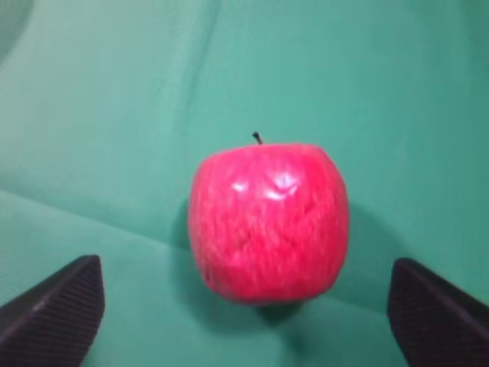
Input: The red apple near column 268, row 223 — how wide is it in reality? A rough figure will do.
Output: About 67 mm
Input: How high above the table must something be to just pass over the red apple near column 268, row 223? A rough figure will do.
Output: About 76 mm
